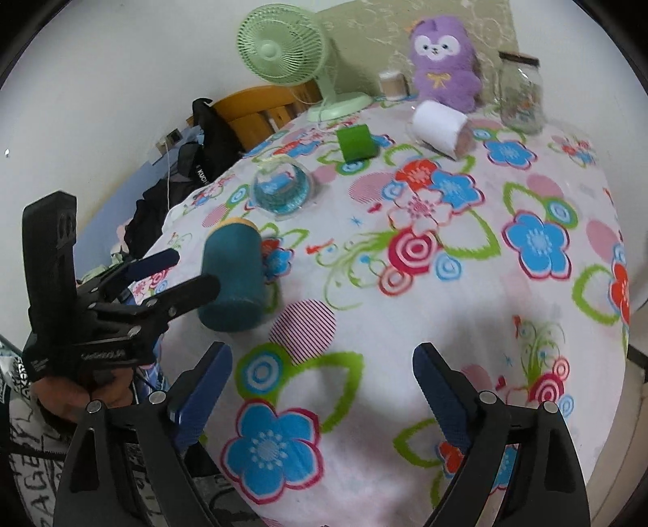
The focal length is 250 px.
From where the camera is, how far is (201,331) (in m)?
0.248

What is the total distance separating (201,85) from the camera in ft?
2.689

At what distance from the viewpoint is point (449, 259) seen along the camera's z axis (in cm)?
19.4

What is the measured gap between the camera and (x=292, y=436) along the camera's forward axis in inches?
6.15

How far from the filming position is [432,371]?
90mm

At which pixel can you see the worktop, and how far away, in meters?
[445, 316], 0.169 meters

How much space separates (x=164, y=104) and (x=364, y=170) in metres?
1.435

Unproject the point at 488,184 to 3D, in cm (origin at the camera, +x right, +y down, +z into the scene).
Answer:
(18.9, -10.7, 22.5)

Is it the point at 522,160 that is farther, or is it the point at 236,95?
the point at 236,95

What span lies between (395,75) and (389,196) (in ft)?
1.329

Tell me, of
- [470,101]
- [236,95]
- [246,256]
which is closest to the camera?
[246,256]

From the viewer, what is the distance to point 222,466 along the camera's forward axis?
6.02 inches

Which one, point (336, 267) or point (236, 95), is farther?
point (236, 95)

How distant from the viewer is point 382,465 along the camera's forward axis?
125 mm

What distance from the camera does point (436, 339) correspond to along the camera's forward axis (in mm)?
162

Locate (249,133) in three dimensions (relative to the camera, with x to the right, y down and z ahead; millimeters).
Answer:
(-317, -628, 924)

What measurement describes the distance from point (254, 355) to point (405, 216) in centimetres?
19.7

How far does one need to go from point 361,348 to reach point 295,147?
1.374 feet
